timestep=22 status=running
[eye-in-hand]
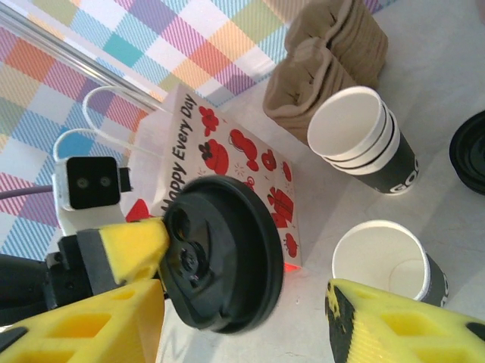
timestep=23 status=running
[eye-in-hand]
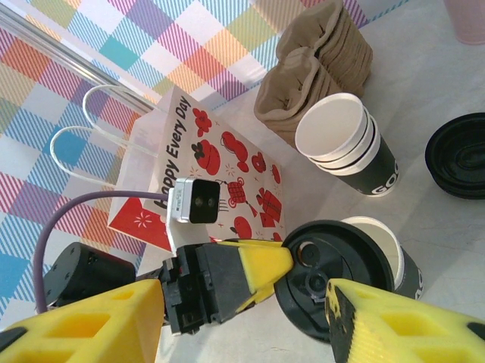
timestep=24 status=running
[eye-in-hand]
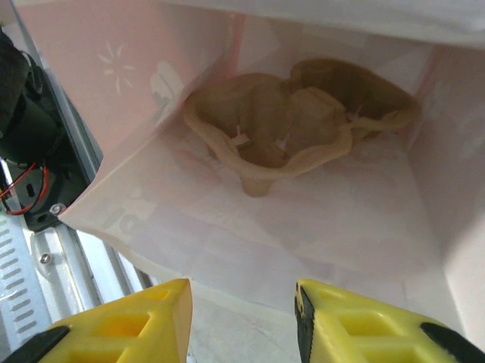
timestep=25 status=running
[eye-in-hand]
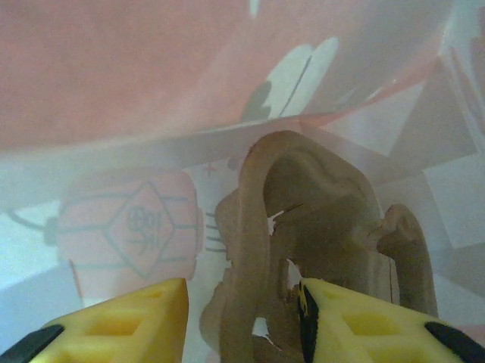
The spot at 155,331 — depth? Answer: 6.3 cm
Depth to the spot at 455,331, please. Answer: 6.0 cm
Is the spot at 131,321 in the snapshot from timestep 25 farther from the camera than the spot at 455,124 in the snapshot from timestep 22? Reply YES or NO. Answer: NO
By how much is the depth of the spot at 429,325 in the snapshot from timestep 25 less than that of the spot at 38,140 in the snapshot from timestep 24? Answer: 23.5 cm
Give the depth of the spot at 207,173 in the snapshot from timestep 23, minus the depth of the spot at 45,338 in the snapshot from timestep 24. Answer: 36.9 cm
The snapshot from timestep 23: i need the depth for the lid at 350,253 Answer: 19.9 cm
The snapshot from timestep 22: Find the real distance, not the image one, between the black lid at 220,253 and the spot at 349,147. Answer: 21.5 cm
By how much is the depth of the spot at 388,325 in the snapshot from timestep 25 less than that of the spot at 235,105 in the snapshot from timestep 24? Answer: 18.1 cm
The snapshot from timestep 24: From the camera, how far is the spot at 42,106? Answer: 34.5 cm
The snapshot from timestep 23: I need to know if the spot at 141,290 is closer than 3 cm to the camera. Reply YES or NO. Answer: NO
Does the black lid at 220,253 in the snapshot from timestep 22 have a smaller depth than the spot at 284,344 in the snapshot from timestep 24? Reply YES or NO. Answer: YES
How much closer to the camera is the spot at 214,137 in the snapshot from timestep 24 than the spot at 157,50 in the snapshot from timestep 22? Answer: 59.7 cm
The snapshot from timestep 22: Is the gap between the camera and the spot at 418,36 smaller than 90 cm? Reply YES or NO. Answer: YES
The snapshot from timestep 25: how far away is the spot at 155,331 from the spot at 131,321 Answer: 1.1 cm
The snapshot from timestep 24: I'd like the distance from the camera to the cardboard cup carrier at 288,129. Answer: 25.6 cm
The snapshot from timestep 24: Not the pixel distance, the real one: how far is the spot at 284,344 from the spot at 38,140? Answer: 30.9 cm
